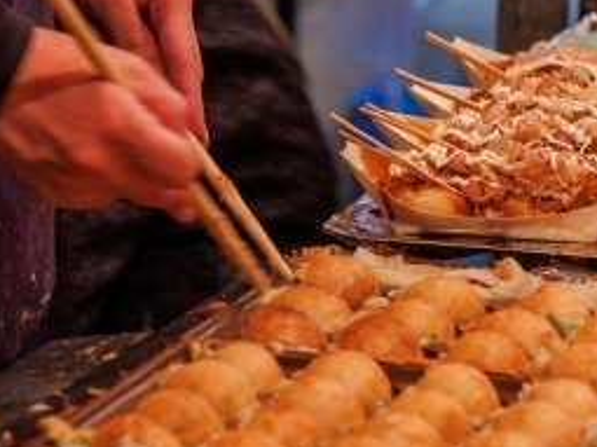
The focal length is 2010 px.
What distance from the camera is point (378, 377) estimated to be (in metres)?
2.49

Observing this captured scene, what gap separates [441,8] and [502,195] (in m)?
8.79

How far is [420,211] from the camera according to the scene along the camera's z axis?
319cm

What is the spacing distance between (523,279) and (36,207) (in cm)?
82

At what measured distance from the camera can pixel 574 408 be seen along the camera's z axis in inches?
94.7

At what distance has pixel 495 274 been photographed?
3.02m

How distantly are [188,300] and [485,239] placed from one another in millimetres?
1673

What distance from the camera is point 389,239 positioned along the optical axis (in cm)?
321

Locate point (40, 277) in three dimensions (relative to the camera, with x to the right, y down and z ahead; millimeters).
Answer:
(-421, 88, 3320)

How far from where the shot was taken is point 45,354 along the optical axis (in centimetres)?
304

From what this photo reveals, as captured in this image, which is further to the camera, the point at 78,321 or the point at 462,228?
the point at 78,321

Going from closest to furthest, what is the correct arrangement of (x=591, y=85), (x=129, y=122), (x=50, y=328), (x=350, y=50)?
(x=129, y=122), (x=591, y=85), (x=50, y=328), (x=350, y=50)

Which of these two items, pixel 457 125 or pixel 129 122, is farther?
pixel 457 125

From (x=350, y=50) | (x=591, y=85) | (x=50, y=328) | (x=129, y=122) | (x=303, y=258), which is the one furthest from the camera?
(x=350, y=50)

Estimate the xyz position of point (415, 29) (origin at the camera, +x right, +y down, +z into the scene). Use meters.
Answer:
(0.57, -0.95, 9.82)

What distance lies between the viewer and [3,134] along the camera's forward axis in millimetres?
2416

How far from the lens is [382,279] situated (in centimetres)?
302

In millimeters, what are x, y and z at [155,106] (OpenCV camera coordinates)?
(-169, -139, 2405)

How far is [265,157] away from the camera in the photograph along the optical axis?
492 centimetres

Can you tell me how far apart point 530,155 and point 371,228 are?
286mm

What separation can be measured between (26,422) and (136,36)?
845mm

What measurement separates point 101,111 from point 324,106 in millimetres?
7001

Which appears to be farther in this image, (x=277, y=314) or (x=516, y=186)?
(x=516, y=186)
